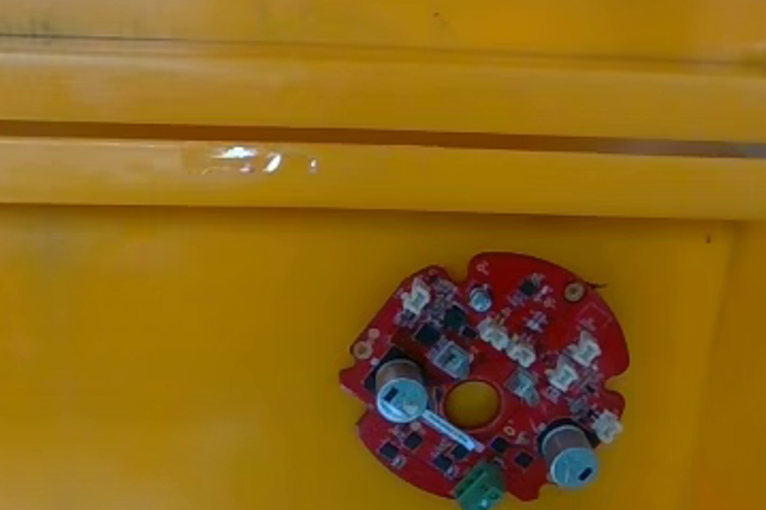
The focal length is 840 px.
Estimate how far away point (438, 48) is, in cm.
25.0
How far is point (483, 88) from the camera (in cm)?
19.4
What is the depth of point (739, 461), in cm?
28.0
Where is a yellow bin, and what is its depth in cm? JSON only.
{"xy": [139, 88], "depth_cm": 19.1}
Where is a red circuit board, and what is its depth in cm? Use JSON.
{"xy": [572, 340], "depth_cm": 26.9}
